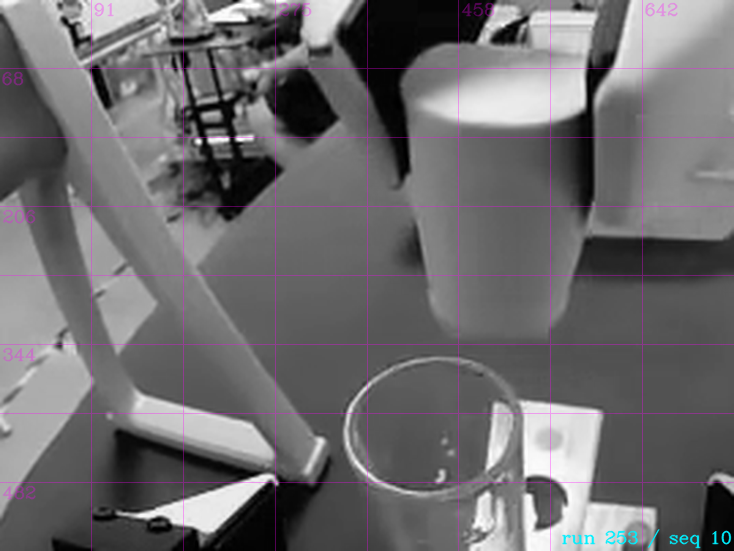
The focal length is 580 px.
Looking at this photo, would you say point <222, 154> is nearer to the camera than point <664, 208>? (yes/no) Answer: no
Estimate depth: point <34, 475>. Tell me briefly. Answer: Seen from the camera, point <34, 475> lies at a depth of 13.7 in.
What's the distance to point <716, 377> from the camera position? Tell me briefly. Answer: Measured from the camera, point <716, 377> is 11.5 in away.
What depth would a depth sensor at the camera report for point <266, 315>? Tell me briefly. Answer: Point <266, 315> has a depth from the camera of 17.3 in.
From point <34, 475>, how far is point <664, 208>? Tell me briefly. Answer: distance from point <34, 475> to point <664, 208> is roughly 19.7 in
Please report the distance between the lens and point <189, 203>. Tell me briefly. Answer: Looking through the camera, point <189, 203> is about 99.9 in away.
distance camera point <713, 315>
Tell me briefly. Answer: The distance between the lens and point <713, 315> is 13.1 in.
